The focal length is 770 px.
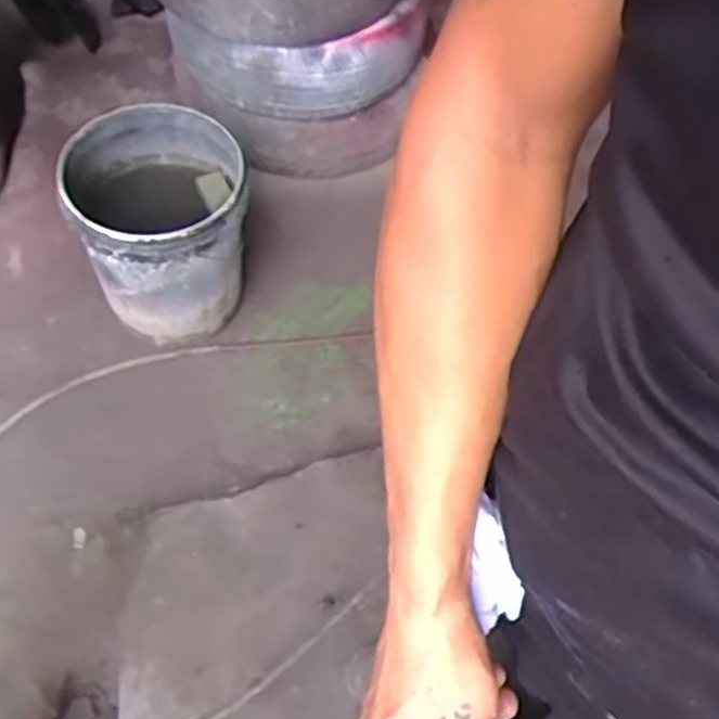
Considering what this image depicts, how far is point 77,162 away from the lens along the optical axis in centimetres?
133.4

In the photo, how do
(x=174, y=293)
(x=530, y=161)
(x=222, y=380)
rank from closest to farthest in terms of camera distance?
(x=530, y=161) → (x=174, y=293) → (x=222, y=380)

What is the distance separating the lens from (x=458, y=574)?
38.4cm

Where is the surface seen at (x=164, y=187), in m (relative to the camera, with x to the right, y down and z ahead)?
(-0.377, -0.333, 1.482)

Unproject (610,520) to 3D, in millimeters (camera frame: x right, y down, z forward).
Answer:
(92, 59, 281)

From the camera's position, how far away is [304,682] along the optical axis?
3.771 ft

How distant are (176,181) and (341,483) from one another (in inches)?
26.08

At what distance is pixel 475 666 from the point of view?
0.384m

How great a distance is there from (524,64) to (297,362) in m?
1.221

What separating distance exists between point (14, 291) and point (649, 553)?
148.6 centimetres

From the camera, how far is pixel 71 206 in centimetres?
121.2

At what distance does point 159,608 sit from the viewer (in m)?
1.211

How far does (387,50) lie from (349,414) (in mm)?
723

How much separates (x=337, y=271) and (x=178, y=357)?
1.279 ft

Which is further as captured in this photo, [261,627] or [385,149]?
[385,149]

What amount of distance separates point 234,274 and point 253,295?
230mm

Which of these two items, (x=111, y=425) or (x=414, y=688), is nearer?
(x=414, y=688)

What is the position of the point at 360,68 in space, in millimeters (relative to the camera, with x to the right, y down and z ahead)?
(2, -555, 1464)

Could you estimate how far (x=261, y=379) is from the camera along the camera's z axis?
1.468 m

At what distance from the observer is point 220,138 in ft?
4.299

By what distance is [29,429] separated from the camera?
1388 millimetres

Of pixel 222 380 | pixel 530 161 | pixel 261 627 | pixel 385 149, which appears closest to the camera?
pixel 530 161

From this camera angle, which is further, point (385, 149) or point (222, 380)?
point (385, 149)
